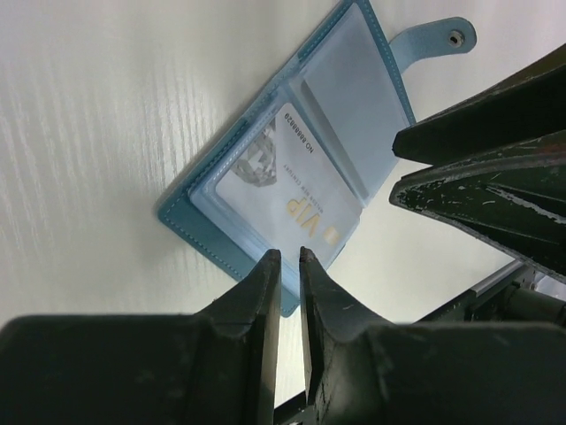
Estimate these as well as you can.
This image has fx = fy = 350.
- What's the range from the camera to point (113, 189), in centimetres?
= 13.2
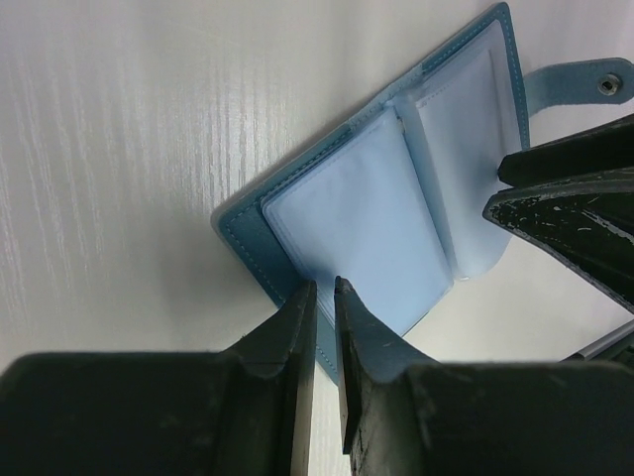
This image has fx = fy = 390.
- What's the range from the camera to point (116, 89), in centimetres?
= 10.1
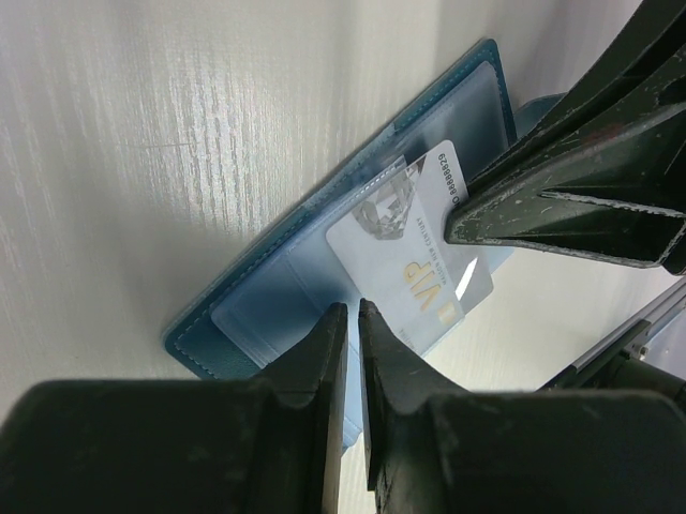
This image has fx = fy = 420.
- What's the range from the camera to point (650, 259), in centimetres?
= 15.4
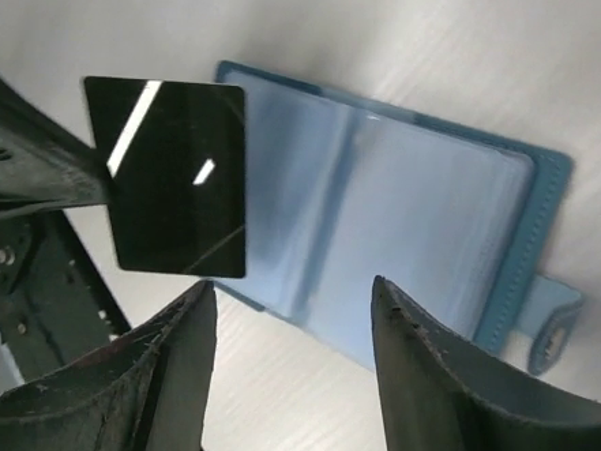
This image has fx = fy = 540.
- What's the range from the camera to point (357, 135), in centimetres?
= 20.7
